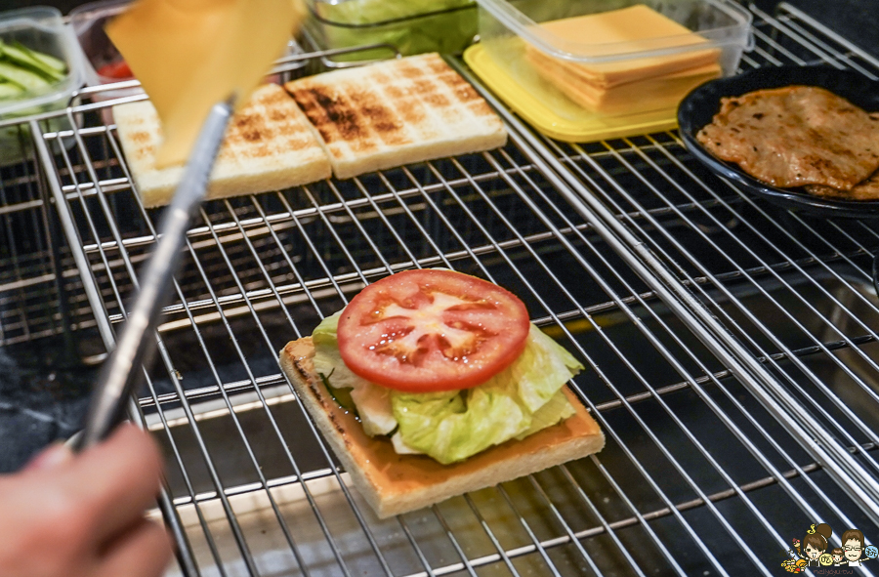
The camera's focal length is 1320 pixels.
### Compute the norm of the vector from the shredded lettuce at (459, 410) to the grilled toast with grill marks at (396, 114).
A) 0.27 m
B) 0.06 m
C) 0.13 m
A)

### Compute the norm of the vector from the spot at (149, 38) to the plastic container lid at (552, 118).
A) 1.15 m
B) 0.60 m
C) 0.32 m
C)

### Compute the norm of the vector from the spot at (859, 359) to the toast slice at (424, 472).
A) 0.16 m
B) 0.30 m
B)

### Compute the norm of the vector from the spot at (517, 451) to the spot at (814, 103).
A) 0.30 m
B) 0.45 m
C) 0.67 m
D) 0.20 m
A)

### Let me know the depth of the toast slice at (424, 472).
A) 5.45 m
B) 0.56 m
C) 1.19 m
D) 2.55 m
B)

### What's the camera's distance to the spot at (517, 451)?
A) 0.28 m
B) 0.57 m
B)

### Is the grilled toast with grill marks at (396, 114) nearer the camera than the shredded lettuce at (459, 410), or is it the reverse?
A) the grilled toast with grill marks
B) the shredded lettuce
B)

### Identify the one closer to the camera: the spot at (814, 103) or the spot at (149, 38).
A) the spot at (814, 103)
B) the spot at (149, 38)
B)

